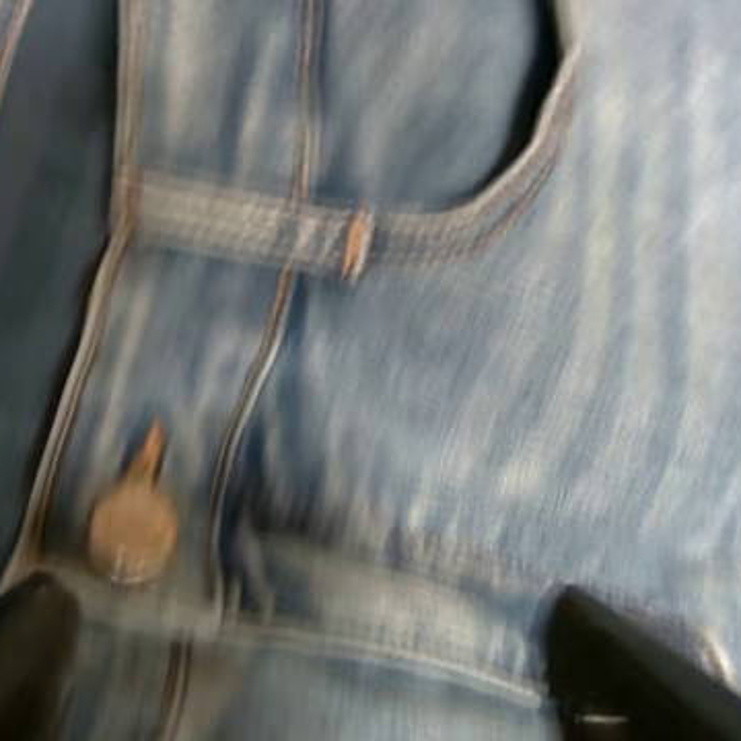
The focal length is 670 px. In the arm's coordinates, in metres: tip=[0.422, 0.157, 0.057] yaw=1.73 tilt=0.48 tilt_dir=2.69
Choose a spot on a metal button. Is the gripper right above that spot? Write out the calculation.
Metal button: at (132, 521)
Where the gripper would land: (228, 500)
Offset right in the image ≈ -0.022 m
Offset up in the image ≈ -0.004 m
Image right, in the arm's axes = (cos(yaw), sin(yaw)) = (cos(1.73), sin(1.73)) = (-0.159, 0.987)
Image up, in the arm's axes = (-sin(yaw), cos(yaw)) = (-0.987, -0.159)
Move = offset right · image right + offset up · image up = -0.022 · (-0.159, 0.987) + (-0.004) · (-0.987, -0.159) = (0.007, -0.021) m
Goal = tip + move = (0.422, 0.157) + (0.007, -0.021) = (0.429, 0.136) m
Distance to move = √(0.007² + (-0.021)²) = 0.022 m
Lined up (within 0.02 m)? 0.022 ≥ 0.02, so no
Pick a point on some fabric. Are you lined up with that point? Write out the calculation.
Fabric: at (511, 276)
Where the gripper would land: (228, 500)
Offset right in the image ≈ 0.074 m
Offset up in the image ≈ 0.054 m
Image right, in the arm's axes = (cos(yaw), sin(yaw)) = (cos(1.73), sin(1.73)) = (-0.159, 0.987)
Image up, in the arm's axes = (-sin(yaw), cos(yaw)) = (-0.987, -0.159)
Move = offset right · image right + offset up · image up = 0.074 · (-0.159, 0.987) + 0.054 · (-0.987, -0.159) = (-0.065, 0.064) m
Goal = tip + move = (0.422, 0.157) + (-0.065, 0.064) = (0.357, 0.221) m
Distance to move = √((-0.065)² + 0.064²) = 0.091 m
Lined up (within 0.02 m)? 0.091 ≥ 0.02, so no
